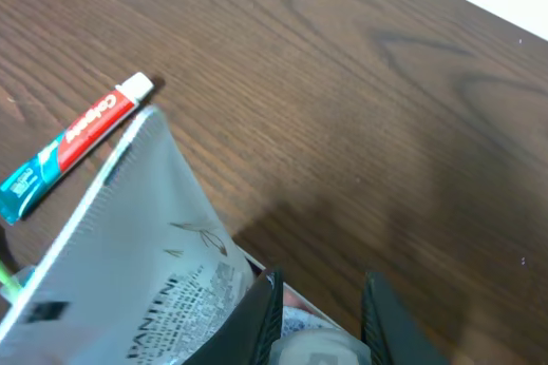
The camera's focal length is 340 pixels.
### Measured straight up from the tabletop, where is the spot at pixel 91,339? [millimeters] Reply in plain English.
Measured up from the tabletop, the spot at pixel 91,339 is at 192 mm.

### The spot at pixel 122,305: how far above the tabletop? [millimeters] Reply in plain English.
The spot at pixel 122,305 is 189 mm above the tabletop.

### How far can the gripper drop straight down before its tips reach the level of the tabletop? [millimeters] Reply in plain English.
To bring its tips level with the tabletop, the hand must descend 169 mm.

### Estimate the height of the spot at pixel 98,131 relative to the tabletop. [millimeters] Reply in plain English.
The spot at pixel 98,131 is 15 mm above the tabletop.

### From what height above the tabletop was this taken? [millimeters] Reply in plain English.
The lens's height over the tabletop is 270 mm.

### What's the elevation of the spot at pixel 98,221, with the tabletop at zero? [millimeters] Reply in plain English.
Relative to the tabletop, the height of the spot at pixel 98,221 is 207 mm.

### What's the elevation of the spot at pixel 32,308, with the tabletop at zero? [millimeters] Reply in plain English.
The spot at pixel 32,308 is 208 mm above the tabletop.

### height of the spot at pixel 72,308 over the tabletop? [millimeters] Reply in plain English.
The spot at pixel 72,308 is 201 mm above the tabletop.

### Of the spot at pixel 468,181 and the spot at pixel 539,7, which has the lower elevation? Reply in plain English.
The one that's lower is the spot at pixel 468,181.

